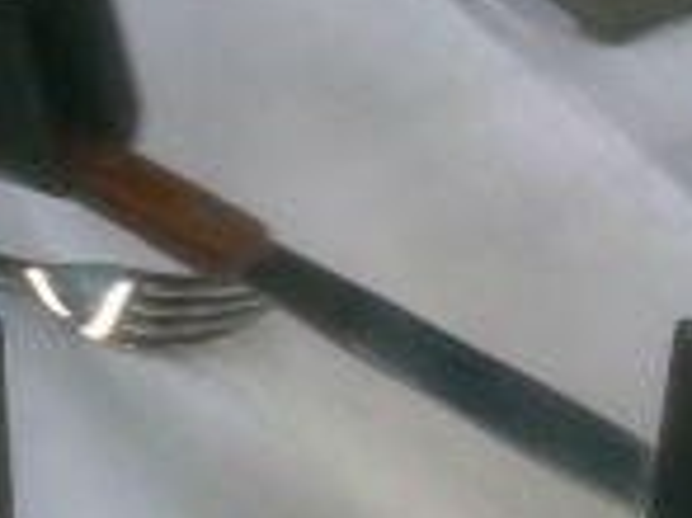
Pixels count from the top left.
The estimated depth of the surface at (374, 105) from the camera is 30 cm.
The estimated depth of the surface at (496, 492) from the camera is 22 cm.
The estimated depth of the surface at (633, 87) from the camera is 31 cm.
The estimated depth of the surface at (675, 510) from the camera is 10 cm.
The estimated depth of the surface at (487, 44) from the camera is 32 cm.
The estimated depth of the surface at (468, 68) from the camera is 31 cm.
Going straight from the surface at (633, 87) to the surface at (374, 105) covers 8 cm.
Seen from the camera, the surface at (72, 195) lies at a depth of 20 cm.
